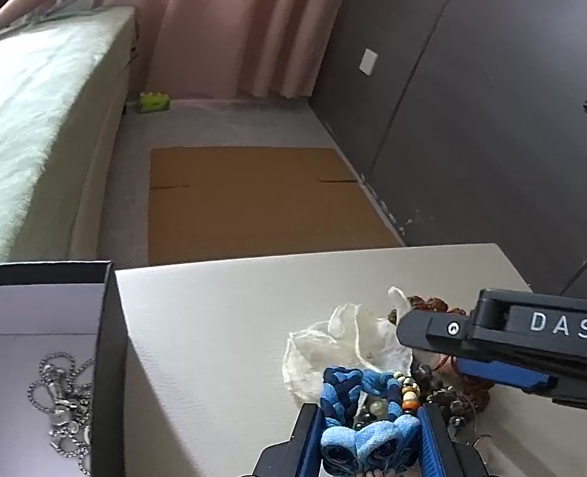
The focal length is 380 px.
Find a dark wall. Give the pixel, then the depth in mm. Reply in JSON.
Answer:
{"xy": [548, 75], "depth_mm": 580}

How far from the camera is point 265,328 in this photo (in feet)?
0.737

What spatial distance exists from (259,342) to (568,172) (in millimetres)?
647

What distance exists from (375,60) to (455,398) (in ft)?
4.012

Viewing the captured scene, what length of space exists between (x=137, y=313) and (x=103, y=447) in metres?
0.105

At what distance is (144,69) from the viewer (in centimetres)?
133.8

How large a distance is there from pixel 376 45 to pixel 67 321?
1268mm

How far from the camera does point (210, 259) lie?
86.8cm

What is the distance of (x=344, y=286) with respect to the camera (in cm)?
26.3

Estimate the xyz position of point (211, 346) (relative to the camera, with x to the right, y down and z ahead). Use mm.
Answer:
(-49, 60, 209)

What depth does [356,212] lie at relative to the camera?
1.113 m

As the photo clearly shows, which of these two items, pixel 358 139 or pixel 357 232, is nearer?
pixel 357 232

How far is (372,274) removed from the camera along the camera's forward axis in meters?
0.278

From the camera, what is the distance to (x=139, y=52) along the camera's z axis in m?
1.282

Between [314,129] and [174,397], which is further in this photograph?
[314,129]

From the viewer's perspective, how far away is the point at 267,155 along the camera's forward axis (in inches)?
49.90

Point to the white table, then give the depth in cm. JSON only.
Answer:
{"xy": [217, 319], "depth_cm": 22.3}

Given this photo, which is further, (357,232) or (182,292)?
(357,232)

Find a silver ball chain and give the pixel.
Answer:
[64,405]

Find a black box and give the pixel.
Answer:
(16, 380)

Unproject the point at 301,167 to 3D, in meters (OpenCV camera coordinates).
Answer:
(0.021, -0.238, 1.250)
